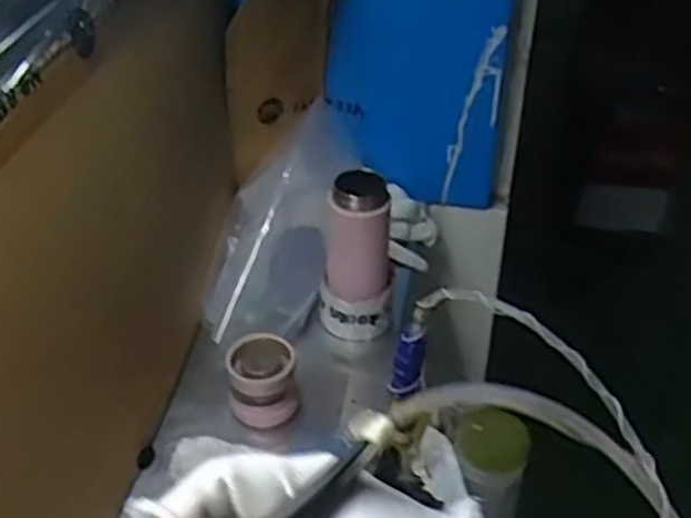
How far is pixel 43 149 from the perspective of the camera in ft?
2.526

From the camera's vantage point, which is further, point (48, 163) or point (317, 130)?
point (317, 130)

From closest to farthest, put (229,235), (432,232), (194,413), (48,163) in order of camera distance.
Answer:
1. (48,163)
2. (194,413)
3. (229,235)
4. (432,232)

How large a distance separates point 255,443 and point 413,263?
333 mm

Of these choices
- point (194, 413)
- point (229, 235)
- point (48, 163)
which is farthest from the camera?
point (229, 235)

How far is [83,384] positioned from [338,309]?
276 millimetres

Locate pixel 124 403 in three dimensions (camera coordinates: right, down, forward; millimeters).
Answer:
(-225, 147, 864)

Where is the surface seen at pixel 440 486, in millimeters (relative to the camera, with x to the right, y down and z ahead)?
(97, 233, 863)

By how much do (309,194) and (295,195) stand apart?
19 millimetres

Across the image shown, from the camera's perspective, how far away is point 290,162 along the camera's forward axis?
3.480 feet

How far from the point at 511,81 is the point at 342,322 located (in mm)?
379

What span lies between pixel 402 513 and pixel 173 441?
54.4 cm

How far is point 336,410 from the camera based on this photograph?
87.8cm

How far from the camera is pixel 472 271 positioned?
46.46 inches

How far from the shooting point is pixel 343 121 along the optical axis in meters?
1.052

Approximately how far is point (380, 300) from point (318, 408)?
0.457 feet

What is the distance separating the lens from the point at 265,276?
951 millimetres

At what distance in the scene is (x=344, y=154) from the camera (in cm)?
107.8

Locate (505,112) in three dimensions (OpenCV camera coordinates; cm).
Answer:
(20.3, -18.6, 106.8)

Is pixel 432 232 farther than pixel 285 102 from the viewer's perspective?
Yes

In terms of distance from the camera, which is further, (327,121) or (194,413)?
(327,121)

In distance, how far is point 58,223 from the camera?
0.799 meters

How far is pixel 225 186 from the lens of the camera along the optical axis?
1.005 m
